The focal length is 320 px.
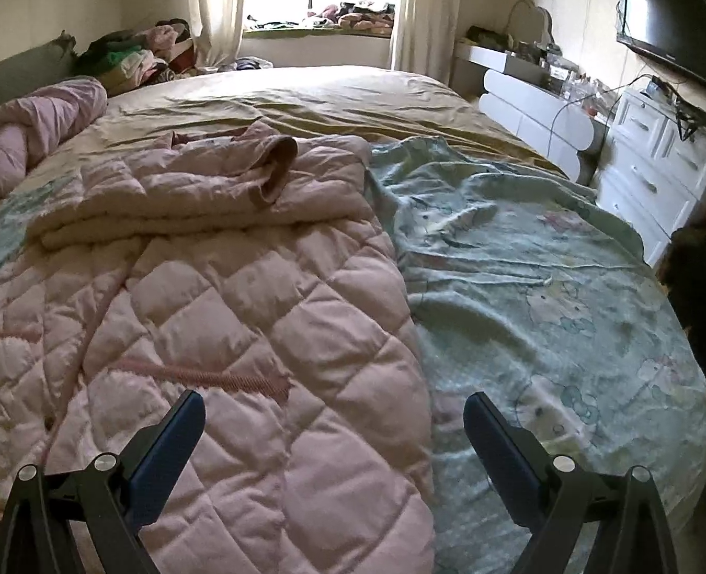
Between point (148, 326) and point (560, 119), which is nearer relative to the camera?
point (148, 326)

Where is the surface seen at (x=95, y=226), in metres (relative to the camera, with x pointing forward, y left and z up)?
(0.294, 0.311, 0.080)

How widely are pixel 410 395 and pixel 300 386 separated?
70 millimetres

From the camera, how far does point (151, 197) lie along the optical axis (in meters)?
0.296

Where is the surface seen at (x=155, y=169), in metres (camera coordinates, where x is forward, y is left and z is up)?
(0.333, 0.248, 0.155)

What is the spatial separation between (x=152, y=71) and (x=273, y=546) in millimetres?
2344

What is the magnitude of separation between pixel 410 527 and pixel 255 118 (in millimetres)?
767

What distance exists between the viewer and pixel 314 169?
0.368 metres

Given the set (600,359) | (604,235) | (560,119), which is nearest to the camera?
(600,359)

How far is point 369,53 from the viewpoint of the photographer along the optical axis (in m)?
2.214

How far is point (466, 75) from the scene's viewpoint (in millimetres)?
2258

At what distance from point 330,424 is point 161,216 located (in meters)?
0.285

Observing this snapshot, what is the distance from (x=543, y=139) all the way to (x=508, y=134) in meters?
0.870

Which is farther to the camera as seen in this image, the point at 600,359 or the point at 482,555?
the point at 600,359

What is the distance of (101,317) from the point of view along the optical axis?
219 mm

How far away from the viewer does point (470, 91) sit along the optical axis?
234.6 cm

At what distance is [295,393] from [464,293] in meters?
0.185

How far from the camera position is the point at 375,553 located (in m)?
0.121

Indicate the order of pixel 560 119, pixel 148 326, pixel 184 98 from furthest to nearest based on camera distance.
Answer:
pixel 560 119 → pixel 184 98 → pixel 148 326

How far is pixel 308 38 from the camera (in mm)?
2095

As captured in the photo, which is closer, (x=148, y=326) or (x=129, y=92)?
(x=148, y=326)

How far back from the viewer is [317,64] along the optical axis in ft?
7.421

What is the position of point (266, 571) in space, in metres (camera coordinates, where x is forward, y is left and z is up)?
(0.110, 0.042, -0.143)
